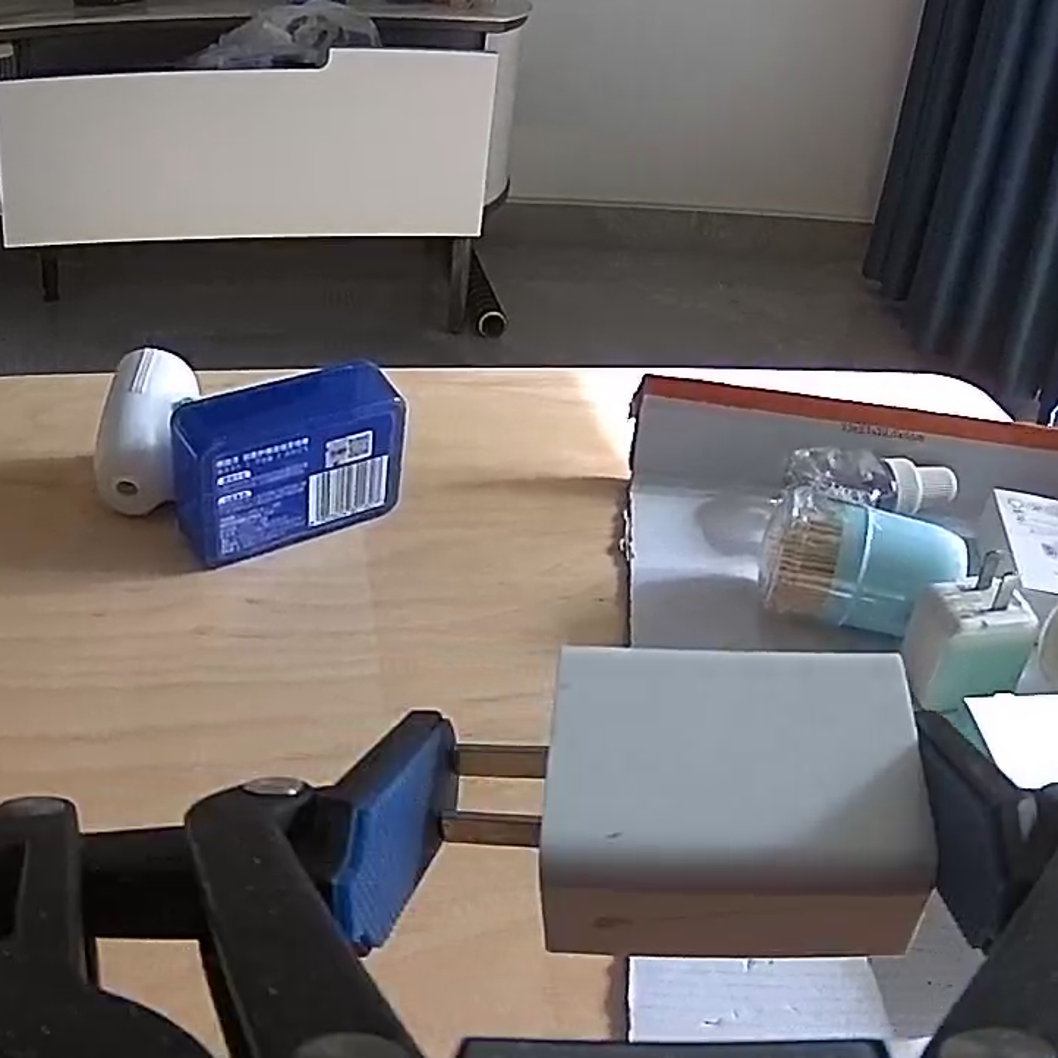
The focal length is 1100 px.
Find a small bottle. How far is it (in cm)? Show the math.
Location: (940, 485)
Endpoints: (788, 462), (954, 496)
Apparent size = sqrt((954 - 788)^2 + (496 - 462)^2) = 169 px
Physical size: about 7.9 cm
Distance = focal length * physical size / apparent size = 1100 * 7.9 / 169 = 51.4 cm
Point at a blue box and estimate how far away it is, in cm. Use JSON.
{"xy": [296, 459], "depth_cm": 39.6}
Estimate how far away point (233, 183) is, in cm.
117.8
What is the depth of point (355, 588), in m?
0.40
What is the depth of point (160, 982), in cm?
24.5
